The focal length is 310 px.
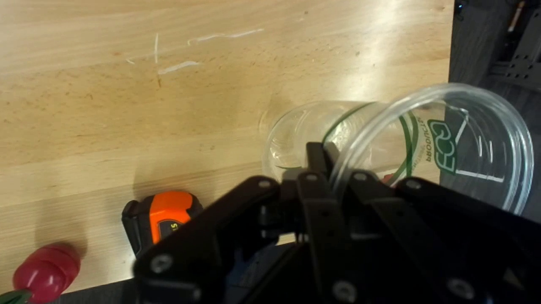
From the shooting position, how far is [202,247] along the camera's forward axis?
8.8cm

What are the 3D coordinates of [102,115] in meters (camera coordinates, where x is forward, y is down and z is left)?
(0.311, -0.037, 0.169)

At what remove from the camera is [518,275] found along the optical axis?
0.294 feet

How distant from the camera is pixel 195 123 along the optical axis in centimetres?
32.8

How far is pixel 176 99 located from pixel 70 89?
98 mm

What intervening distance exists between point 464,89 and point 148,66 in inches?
10.71

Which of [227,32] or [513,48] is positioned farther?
[513,48]

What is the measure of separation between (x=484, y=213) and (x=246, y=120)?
25.8 centimetres

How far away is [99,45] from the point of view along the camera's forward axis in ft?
0.966

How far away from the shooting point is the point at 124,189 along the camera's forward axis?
33.4 centimetres

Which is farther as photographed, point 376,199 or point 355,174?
point 355,174

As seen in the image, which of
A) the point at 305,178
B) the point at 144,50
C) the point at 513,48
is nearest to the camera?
the point at 305,178

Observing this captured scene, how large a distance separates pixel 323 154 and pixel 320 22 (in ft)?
0.710

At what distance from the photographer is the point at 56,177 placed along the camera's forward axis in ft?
1.049

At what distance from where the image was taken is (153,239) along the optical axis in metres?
0.309

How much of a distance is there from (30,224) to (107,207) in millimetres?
79

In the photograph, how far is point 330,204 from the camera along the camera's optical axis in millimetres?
101

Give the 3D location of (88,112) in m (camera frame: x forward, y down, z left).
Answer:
(0.308, -0.040, 0.181)

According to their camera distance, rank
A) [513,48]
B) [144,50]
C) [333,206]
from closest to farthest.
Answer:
[333,206]
[144,50]
[513,48]

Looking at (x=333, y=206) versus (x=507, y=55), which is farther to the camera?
(x=507, y=55)

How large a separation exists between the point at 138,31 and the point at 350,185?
0.878ft

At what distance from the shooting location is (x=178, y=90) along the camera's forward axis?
31.6 cm

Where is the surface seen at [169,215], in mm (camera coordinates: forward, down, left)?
(304, 61, 100)
